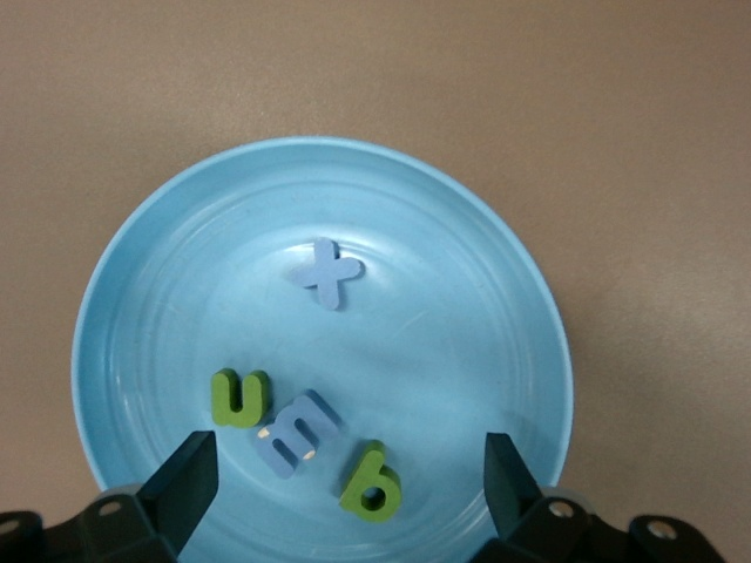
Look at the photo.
Operator: what correction lines the end effector up with the blue plate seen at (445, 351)? horizontal and vertical
Robot: Right by 3.8 centimeters; up by 3.2 centimeters
Operator: By how much should the gripper move forward to bring its tips level with the blue plate?
Robot: 3.1 centimeters
